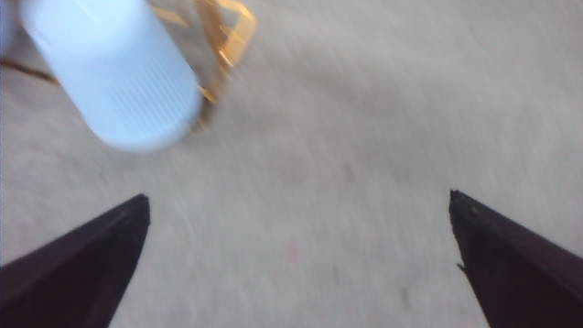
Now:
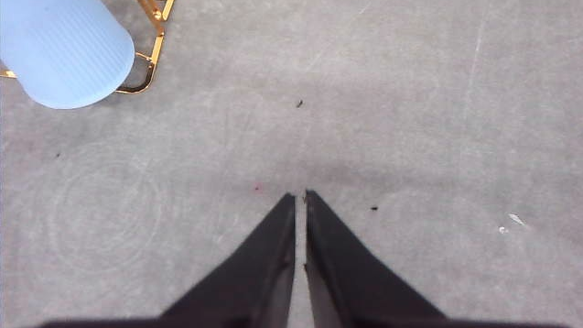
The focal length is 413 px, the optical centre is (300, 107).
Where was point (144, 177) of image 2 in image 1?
[181, 217]
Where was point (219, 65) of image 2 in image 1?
[274, 115]
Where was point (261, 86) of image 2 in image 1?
[311, 147]
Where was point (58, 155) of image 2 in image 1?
[103, 178]
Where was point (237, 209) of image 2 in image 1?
[264, 273]
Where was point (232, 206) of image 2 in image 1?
[260, 269]
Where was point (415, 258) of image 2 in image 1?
out of view
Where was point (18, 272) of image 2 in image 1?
hidden
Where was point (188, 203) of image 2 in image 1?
[217, 255]
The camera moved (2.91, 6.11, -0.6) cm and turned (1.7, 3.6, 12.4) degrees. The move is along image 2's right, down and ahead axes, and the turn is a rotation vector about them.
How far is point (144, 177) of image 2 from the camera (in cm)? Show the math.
Same point in image 1: (181, 217)
Lens distortion: small
With the camera's turn undone = (181, 217) rotated by (-1.7, -3.6, -12.4) degrees = (180, 259)
Parallax in y = 259 - 177 = 82 px
Pixels from centre = 259 - 107 = 152 px
Depth = (focal length * move down - pixels from centre * move ahead) / parallax = (413 * 6.11 - 152 * (-0.6)) / 82 = (2523.43 - (-91.2)) / 82 = 2614.63 / 82 = 31.9 cm
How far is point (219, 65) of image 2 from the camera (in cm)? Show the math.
Same point in image 1: (274, 115)
Lens distortion: small
With the camera's turn undone = (274, 115) rotated by (-1.7, -3.6, -12.4) degrees = (252, 136)
Parallax in y = 136 - 65 = 71 px
Pixels from centre = 136 - 107 = 29 px
Depth = (focal length * move down - pixels from centre * move ahead) / parallax = (413 * 6.11 - 29 * (-0.6)) / 71 = (2523.43 - (-17.4)) / 71 = 2540.83 / 71 = 35.8 cm
